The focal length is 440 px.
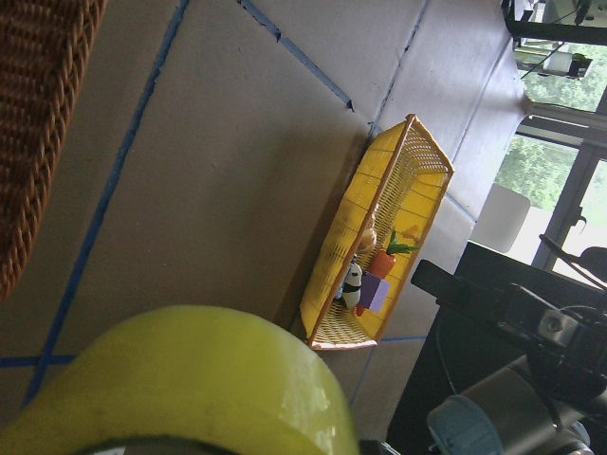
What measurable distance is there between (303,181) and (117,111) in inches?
11.75

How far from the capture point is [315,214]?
0.69 metres

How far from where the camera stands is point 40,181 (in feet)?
0.97

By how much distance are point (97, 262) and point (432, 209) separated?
0.67 m

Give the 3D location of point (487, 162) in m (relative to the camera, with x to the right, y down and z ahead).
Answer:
(0.538, -0.198, 1.290)

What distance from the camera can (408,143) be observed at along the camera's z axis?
0.78 m

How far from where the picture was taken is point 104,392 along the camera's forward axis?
0.327ft

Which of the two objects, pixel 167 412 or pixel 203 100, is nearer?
pixel 167 412

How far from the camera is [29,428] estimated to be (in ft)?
0.35

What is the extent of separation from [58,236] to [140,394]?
34.5cm

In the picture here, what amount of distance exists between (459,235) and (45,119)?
3.973 feet

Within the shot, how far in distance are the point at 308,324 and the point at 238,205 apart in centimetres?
24.8

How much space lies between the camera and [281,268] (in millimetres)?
671

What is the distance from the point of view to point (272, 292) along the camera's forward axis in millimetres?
675

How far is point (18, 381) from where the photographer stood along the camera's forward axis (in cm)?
40.9

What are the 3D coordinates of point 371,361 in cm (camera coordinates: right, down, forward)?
(16.5, 32.3, 108.5)

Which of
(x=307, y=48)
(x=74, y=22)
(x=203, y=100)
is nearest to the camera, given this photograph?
(x=74, y=22)

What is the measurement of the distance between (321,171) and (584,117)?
1021mm

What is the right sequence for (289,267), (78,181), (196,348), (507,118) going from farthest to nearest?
(507,118), (289,267), (78,181), (196,348)

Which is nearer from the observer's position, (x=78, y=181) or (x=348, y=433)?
(x=348, y=433)

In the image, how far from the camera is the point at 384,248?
0.91 m

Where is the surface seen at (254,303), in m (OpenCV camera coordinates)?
(-0.072, 0.108, 0.648)

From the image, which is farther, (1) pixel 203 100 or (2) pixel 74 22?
(1) pixel 203 100
